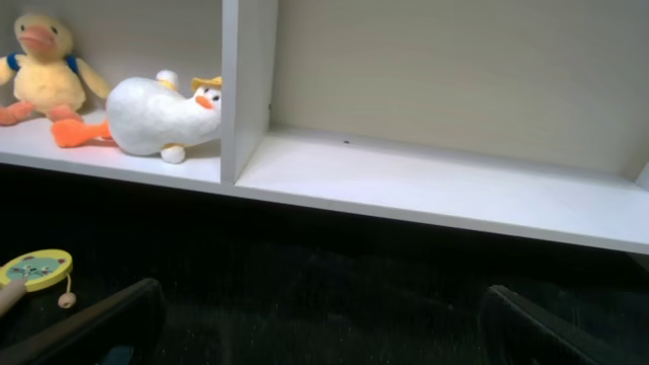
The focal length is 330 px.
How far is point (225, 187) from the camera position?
309 mm

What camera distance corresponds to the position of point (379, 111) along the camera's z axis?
18.65 inches

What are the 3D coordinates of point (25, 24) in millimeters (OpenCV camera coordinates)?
(-318, -172, 354)

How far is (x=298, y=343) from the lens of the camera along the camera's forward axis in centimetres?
27.7

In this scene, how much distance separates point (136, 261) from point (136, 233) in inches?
1.90

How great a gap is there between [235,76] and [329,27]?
8.40 inches

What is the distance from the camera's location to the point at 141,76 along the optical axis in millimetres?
424

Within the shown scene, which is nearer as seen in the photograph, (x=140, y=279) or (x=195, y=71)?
(x=140, y=279)

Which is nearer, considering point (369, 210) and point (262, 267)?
point (369, 210)

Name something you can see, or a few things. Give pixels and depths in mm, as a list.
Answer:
- yellow plush duck (41, 65): 365 mm
- stick (32, 274): 284 mm
- white plush duck (163, 117): 311 mm

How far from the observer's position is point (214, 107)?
0.319 metres

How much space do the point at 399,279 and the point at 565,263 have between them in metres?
0.234

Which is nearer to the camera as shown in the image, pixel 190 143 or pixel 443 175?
pixel 190 143

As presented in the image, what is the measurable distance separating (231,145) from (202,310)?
14.9cm

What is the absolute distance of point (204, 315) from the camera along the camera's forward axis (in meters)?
0.289

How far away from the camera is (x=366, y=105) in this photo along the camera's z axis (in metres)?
0.471

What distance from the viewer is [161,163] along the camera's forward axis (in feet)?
1.059

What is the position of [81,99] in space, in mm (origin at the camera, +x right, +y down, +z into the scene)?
(-292, -104, 399)
